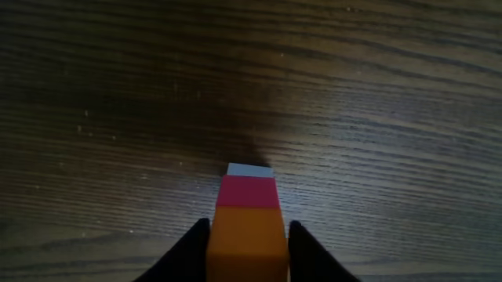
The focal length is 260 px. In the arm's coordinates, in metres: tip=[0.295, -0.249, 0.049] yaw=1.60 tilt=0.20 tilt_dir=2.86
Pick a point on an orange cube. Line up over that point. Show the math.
Orange cube: at (247, 240)
Where the gripper would land: (246, 235)
Error right in the picture ~ 0.001 m
Error up in the picture ~ 0.004 m
Picture right, in the arm's axes = (cos(yaw), sin(yaw)) = (cos(1.60), sin(1.60)) = (-0.029, 1.000)
Picture up, in the arm's axes = (-sin(yaw), cos(yaw)) = (-1.000, -0.029)
Move = error right * picture right + error up * picture up = 0.001 * (-0.029, 1.000) + 0.004 * (-1.000, -0.029) = (-0.004, 0.001) m
Target = tip + move = (0.295, -0.249) + (-0.004, 0.001) = (0.291, -0.248) m
Distance to move = sqrt((-0.004)**2 + 0.001**2) = 0.004 m
Already lined up (within 0.02 m)? 0.004 < 0.02, so yes
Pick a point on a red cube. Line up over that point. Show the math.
Red cube: at (247, 192)
Where the gripper would land: (246, 235)
Error right in the picture ~ 0.001 m
Error up in the picture ~ 0.007 m
Picture right, in the arm's axes = (cos(yaw), sin(yaw)) = (cos(1.60), sin(1.60)) = (-0.029, 1.000)
Picture up, in the arm's axes = (-sin(yaw), cos(yaw)) = (-1.000, -0.029)
Move = error right * picture right + error up * picture up = 0.001 * (-0.029, 1.000) + 0.007 * (-1.000, -0.029) = (-0.007, 0.001) m
Target = tip + move = (0.295, -0.249) + (-0.007, 0.001) = (0.288, -0.248) m
Distance to move = sqrt((-0.007)**2 + 0.001**2) = 0.007 m
Already lined up (within 0.02 m)? 0.007 < 0.02, so yes
